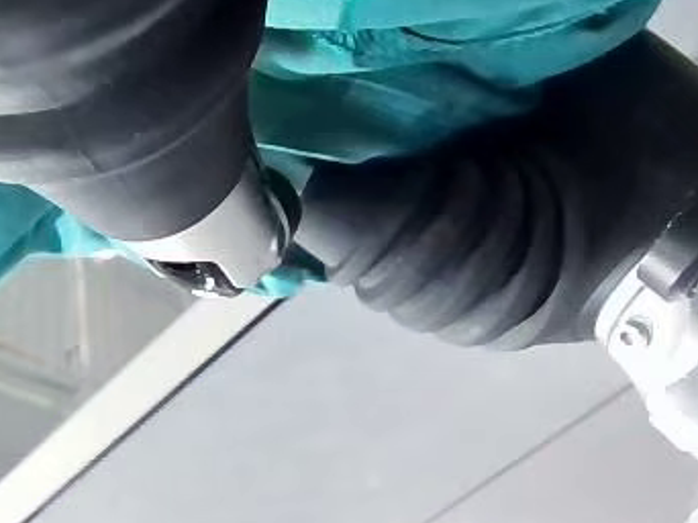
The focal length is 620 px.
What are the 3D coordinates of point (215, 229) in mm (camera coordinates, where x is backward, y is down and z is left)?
(-99, -5, 22)

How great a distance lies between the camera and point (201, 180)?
8.4 centimetres

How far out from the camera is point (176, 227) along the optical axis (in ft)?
0.30

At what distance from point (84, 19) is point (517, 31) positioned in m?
0.08

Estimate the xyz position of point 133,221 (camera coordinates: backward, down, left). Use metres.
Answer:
(-0.084, -0.006, 0.030)

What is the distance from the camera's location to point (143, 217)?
0.278 feet

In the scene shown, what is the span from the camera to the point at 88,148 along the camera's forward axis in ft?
0.21

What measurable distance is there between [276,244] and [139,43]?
0.06 metres

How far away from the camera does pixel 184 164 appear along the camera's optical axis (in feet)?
0.26

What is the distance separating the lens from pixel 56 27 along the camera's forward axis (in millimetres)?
48

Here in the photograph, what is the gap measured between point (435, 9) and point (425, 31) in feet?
0.04

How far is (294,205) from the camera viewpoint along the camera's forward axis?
0.12 meters

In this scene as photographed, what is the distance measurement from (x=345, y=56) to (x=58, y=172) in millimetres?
59

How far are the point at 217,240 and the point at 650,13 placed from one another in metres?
0.09

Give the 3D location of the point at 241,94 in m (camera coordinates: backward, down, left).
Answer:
(-0.079, -0.022, 0.014)

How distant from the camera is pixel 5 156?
62 mm

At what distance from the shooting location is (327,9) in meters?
0.10
